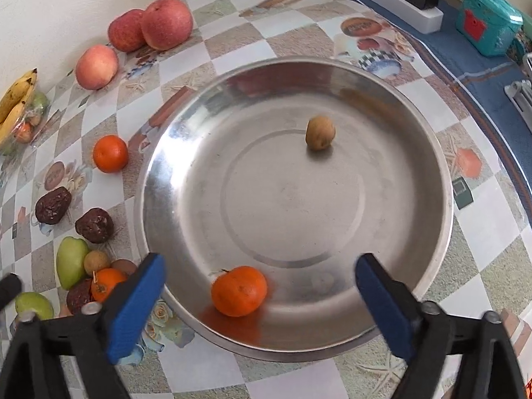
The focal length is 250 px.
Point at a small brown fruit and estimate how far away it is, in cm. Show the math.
Pixel: (320, 138)
Opposite edges: (305, 133), (335, 133)
Span in the image = 335 − 305 = 30 px
Physical span ≈ 2.3 cm
Distance from the camera = focal length × physical span / span in the image = 250 × 2.3 / 30 = 19.2 cm
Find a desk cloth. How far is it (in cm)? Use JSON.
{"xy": [292, 394], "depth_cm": 13.3}
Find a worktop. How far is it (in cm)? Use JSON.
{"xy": [218, 369], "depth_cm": 15.1}
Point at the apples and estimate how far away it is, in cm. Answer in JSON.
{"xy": [166, 23], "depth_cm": 26.4}
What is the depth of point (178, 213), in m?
0.20
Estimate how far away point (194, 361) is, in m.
0.16
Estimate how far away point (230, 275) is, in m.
0.15
